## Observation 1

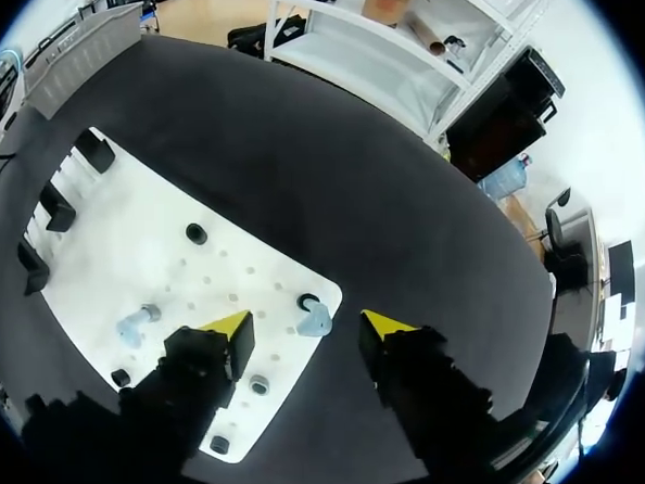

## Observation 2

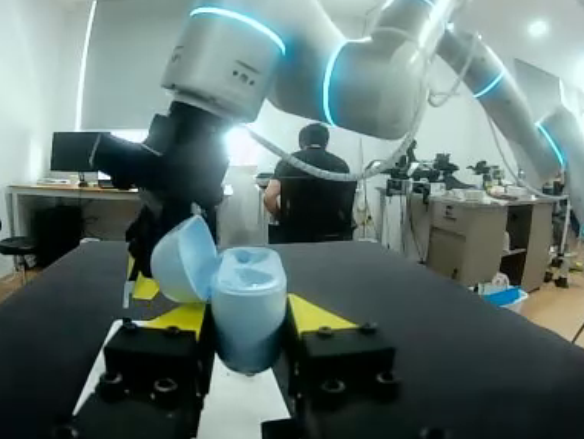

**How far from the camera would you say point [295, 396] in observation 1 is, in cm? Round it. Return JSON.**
{"result_cm": 13}

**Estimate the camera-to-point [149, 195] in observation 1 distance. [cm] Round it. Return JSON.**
{"result_cm": 13}

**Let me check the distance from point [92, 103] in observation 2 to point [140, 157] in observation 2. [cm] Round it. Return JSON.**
{"result_cm": 279}

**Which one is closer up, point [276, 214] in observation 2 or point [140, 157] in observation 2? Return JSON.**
{"result": "point [140, 157] in observation 2"}

